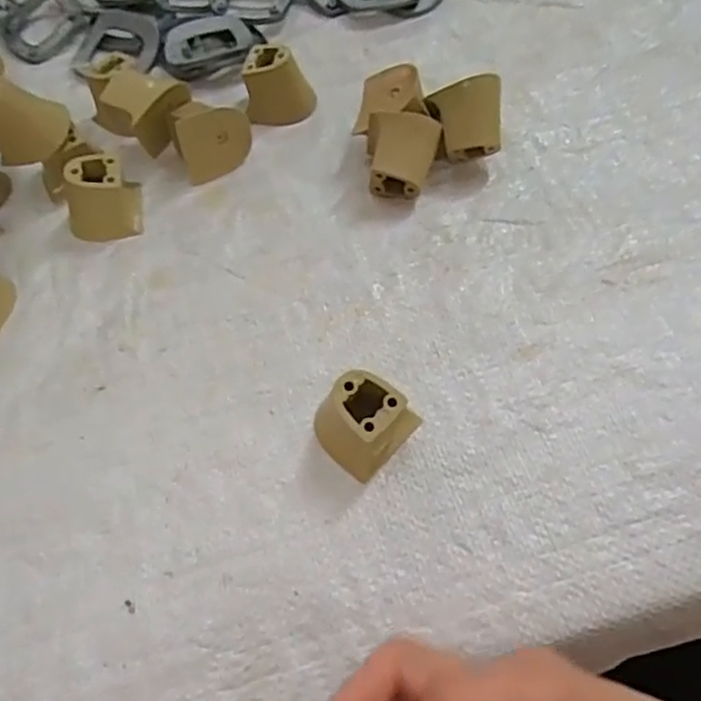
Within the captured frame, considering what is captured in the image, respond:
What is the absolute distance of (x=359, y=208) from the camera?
40.0cm

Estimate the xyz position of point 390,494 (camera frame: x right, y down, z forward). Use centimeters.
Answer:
(1.9, 6.8, 31.4)

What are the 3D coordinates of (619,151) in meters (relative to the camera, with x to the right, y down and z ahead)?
(0.166, -0.123, 0.411)

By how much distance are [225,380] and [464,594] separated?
159 mm

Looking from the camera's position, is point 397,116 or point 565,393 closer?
point 565,393

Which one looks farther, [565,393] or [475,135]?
[475,135]

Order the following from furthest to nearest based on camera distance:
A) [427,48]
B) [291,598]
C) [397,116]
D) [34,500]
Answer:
[427,48]
[397,116]
[34,500]
[291,598]

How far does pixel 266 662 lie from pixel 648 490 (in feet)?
0.613

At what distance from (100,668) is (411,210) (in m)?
0.285

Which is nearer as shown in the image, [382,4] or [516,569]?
[516,569]

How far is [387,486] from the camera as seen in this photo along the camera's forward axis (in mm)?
316

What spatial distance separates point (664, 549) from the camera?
29.2 cm

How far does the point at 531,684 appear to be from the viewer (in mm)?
188

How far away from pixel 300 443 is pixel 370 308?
0.086 m

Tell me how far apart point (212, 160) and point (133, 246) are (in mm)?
75

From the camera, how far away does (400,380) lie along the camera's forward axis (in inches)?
13.54

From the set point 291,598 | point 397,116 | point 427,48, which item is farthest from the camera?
point 427,48

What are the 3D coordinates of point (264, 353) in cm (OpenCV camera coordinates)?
(-4.6, 0.2, 35.7)

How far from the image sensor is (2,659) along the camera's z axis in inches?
11.29

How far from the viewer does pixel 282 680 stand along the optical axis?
277mm

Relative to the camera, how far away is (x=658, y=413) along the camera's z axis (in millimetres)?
325

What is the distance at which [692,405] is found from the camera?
0.325 metres

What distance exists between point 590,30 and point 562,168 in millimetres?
128
